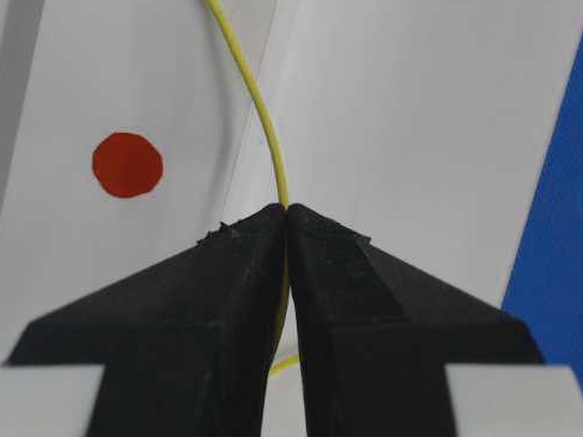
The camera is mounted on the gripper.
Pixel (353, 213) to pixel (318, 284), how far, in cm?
12 centimeters

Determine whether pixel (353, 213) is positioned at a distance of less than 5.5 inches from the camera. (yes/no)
no

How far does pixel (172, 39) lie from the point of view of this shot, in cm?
Pixel (172, 39) sits about 17 centimeters away.

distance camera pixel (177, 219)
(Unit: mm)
Maybe 183 millimeters.

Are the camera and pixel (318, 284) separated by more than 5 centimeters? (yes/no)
yes

